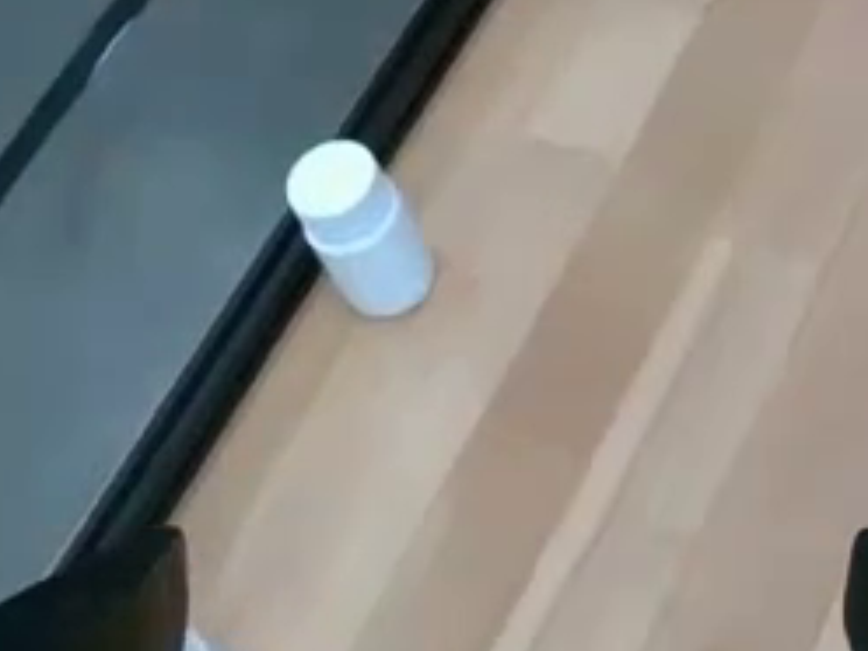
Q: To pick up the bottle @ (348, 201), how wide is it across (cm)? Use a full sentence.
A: The bottle @ (348, 201) is approximately 3.7 cm in width.
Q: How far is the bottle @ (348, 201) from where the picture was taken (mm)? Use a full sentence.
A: The range from the camera to the bottle @ (348, 201) is 418 mm.
